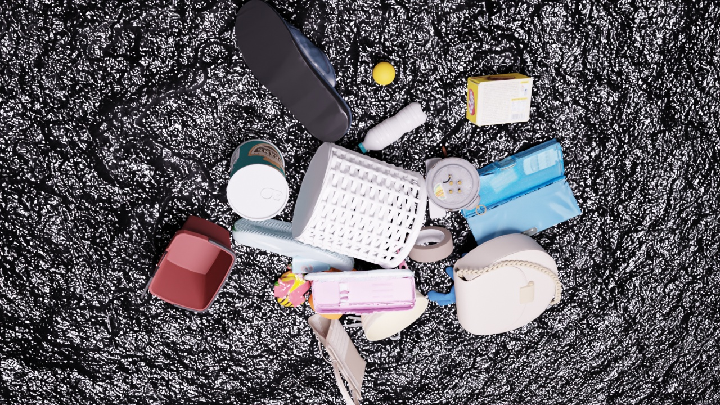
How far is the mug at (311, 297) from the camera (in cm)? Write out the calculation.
Edges: (330, 268), (332, 319)
True size ≈ 10.8 cm
Size in the image = √((332 - 330)² + (319 - 268)²) = 51 px
Focal length ≈ 520 px
Distance from the camera = focal length × true size / size in the image = 520 × 10.8 / 51 = 110.1 cm
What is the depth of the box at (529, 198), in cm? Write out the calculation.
Edges: (463, 215), (565, 175)
True size ≈ 22.8 cm
Size in the image = √((565 - 463)² + (215 - 175)²) = 110 px
Distance from the camera = focal length × true size / size in the image = 520 × 22.8 / 110 = 107.8 cm
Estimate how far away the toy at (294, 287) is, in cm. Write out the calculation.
Edges: (302, 274), (281, 305)
True size ≈ 7.8 cm
Size in the image = √((302 - 281)² + (305 - 274)²) = 37 px
Distance from the camera = focal length × true size / size in the image = 520 × 7.8 / 37 = 109.6 cm
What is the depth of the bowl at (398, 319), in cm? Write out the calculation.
Edges: (363, 330), (428, 301)
True size ≈ 15.2 cm
Size in the image = √((428 - 363)² + (330 - 301)²) = 71 px
Distance from the camera = focal length × true size / size in the image = 520 × 15.2 / 71 = 111.3 cm
